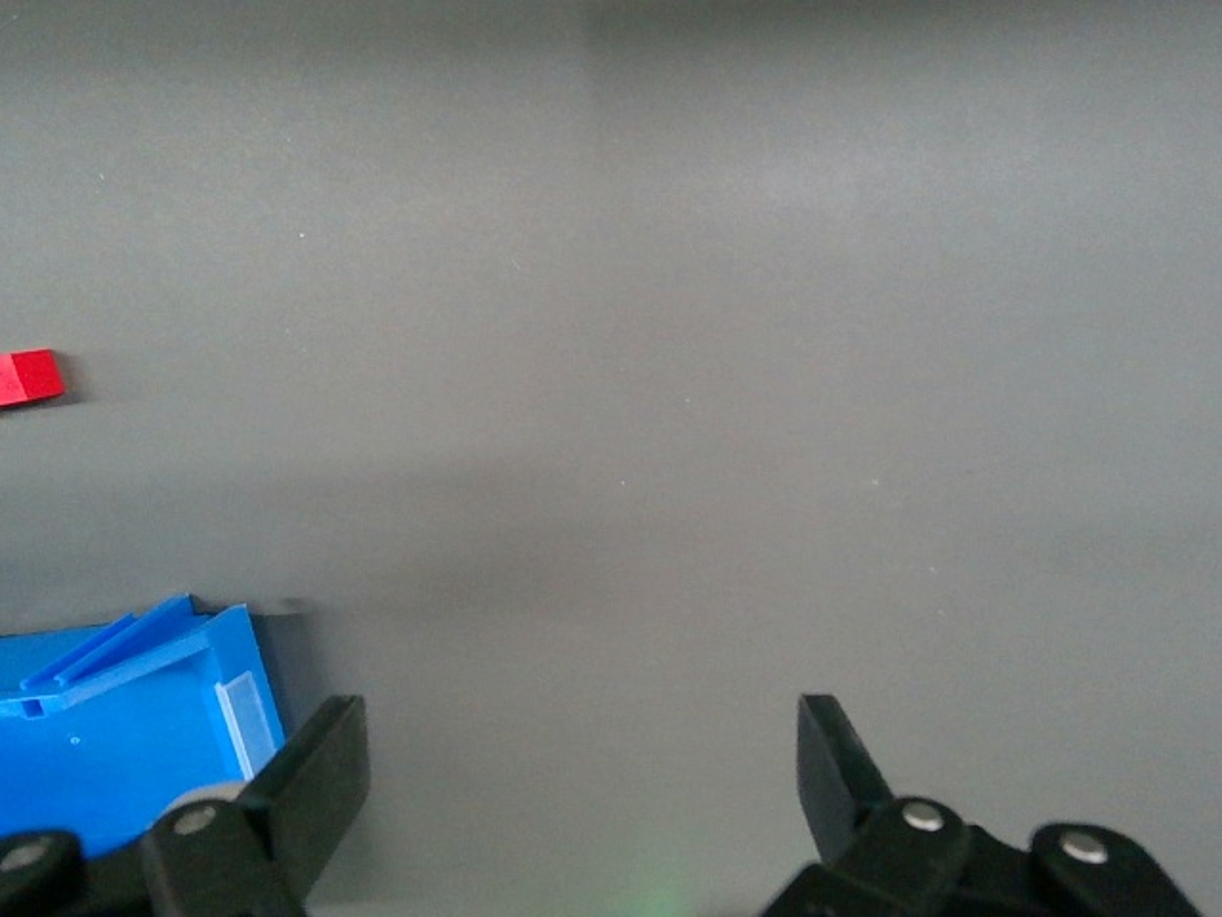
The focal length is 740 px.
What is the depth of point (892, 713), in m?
0.601
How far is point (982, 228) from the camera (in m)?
0.504
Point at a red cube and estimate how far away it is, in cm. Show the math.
Location: (29, 375)
Edges: (28, 350), (33, 401)
Apparent span = sqrt((33 - 28)^2 + (401 - 350)^2) = 51 px
Actual span: about 3.8 cm
Depth = focal length * actual span / apparent span = 740 * 3.8 / 51 = 55.1 cm
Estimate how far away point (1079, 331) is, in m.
0.518
